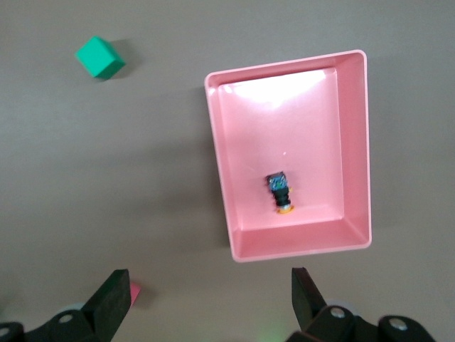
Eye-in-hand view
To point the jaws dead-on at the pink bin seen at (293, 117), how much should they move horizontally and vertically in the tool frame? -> right: 13.5 centimeters and up: 12.1 centimeters
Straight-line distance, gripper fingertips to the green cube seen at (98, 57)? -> 43.8 centimeters
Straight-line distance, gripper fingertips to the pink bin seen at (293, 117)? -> 41.0 centimeters
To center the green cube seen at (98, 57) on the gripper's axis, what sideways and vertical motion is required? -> left: 20.5 centimeters and up: 21.6 centimeters
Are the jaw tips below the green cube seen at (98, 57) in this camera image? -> yes
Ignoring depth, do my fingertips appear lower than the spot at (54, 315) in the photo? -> no
